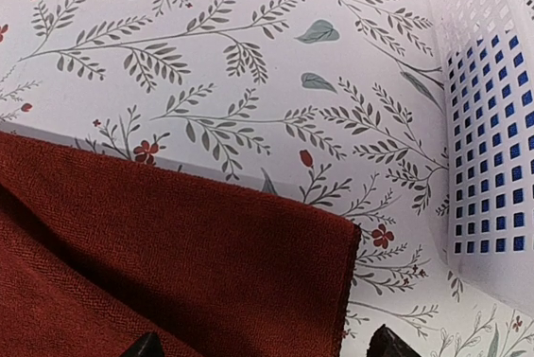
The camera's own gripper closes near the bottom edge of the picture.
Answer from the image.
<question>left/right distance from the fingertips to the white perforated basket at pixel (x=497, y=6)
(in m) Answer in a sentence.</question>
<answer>The lateral offset of the white perforated basket at pixel (x=497, y=6) from the gripper fingertips is 0.124 m to the right.</answer>
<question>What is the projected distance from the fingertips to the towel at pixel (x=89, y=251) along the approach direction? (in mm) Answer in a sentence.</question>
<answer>The remaining forward travel before the fingers are even with the towel at pixel (x=89, y=251) is 46 mm.</answer>
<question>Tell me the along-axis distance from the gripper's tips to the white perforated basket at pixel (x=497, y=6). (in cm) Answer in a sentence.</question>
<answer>The white perforated basket at pixel (x=497, y=6) lies ahead of the gripper tips, along the gripper axis, by 8.6 cm.</answer>
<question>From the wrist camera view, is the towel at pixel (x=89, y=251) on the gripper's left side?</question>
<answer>yes</answer>
